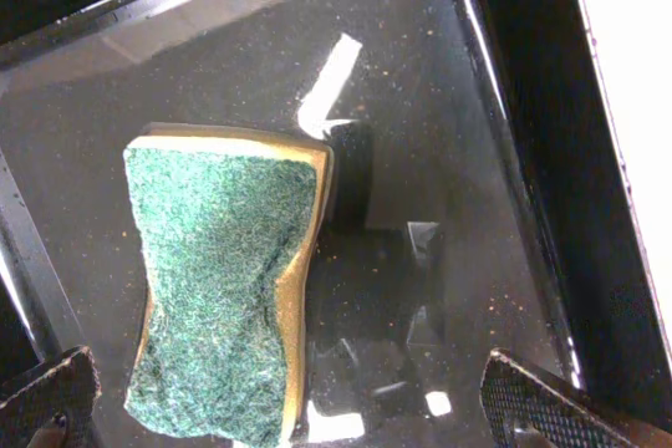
(1) Sideways, where's the sponge at pixel (224, 286) compared to the fingertips in centimetres?
Solution: Left 2 centimeters
(2) Still short of the sponge at pixel (224, 286) after the jaws advance 6 centimeters straight ahead?
Solution: No
